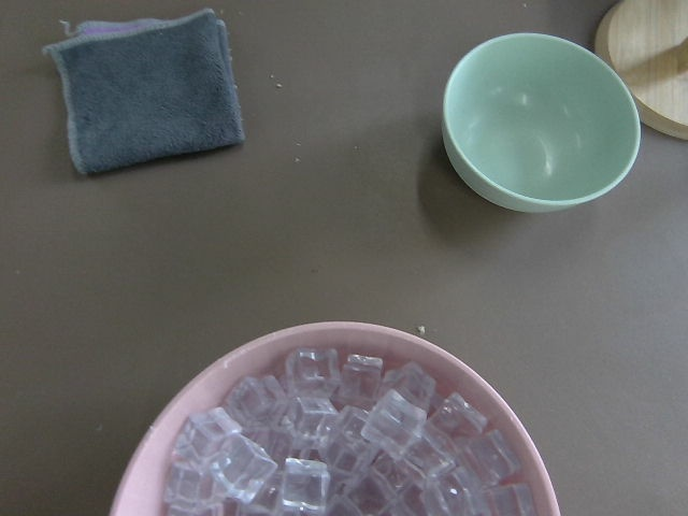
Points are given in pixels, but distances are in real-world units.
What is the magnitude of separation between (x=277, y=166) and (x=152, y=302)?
5.24 inches

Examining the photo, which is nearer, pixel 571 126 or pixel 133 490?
pixel 133 490

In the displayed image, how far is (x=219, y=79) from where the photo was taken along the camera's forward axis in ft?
1.230

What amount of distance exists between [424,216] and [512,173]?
7.5 cm

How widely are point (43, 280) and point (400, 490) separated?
27.0 cm

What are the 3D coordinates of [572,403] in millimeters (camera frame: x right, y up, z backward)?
(152, -99, -333)

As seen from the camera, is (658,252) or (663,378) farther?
(658,252)

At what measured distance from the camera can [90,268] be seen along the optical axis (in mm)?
344

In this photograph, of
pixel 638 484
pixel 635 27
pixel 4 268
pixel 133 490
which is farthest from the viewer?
pixel 635 27

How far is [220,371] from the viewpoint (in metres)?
0.243

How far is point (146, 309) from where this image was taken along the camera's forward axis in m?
0.337

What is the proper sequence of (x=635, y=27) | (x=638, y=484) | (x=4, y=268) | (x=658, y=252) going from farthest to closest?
(x=635, y=27)
(x=658, y=252)
(x=4, y=268)
(x=638, y=484)

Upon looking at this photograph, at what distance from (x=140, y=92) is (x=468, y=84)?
0.244 meters

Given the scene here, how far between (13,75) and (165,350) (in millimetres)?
254

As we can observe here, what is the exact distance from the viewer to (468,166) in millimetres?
318

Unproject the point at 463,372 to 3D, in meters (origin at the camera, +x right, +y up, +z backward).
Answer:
(0.059, -0.058, -0.249)

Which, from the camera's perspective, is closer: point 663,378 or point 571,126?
point 663,378

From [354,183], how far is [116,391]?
21.6 cm

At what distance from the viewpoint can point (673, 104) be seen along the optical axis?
0.397 metres

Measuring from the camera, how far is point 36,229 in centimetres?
35.0

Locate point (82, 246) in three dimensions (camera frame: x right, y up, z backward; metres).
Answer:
(-0.184, 0.007, -0.348)

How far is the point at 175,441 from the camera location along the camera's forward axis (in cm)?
24.7

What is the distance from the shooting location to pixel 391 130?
0.389 meters
